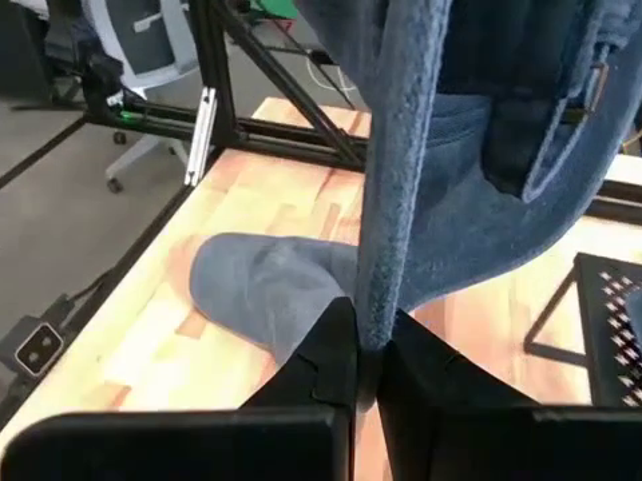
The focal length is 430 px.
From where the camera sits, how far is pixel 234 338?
486 mm

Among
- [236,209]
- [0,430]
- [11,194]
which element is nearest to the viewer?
[0,430]

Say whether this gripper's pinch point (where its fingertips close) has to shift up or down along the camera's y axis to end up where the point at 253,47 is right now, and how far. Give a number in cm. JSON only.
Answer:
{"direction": "up", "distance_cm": 28.9}

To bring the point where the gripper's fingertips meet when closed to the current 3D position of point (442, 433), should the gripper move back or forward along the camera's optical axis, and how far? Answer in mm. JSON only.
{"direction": "back", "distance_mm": 53}

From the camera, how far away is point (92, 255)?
1738 millimetres

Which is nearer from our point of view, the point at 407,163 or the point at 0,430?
the point at 407,163

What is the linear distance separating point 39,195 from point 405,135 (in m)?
2.34

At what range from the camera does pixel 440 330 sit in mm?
494

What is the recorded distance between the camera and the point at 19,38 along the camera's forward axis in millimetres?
2312

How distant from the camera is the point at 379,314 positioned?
0.08 m

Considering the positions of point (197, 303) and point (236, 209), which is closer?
point (197, 303)

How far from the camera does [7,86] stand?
2.56 meters

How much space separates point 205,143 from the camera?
68.6 centimetres

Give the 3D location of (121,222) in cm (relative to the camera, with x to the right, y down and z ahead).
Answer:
(-86.0, -7.8, 187.0)

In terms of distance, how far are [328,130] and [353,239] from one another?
188 millimetres

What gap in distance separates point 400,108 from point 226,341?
17.82 inches

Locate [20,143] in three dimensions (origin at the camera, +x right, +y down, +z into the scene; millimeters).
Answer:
(-1592, -514, 2298)

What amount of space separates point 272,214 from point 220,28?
0.889 feet

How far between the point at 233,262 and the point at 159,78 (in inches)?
55.43

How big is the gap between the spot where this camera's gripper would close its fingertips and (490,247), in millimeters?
52

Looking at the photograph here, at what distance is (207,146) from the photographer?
0.69 metres

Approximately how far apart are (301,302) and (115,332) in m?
0.23

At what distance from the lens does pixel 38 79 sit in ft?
8.14

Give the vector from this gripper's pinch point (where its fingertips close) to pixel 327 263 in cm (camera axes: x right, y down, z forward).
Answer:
(-0.5, 0.8, 38.9)

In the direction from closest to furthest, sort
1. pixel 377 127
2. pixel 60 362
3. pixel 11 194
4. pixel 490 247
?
pixel 377 127
pixel 490 247
pixel 60 362
pixel 11 194

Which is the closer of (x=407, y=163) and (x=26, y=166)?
(x=407, y=163)

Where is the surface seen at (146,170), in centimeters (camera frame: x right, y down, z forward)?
(-85.2, -34.3, 212.4)
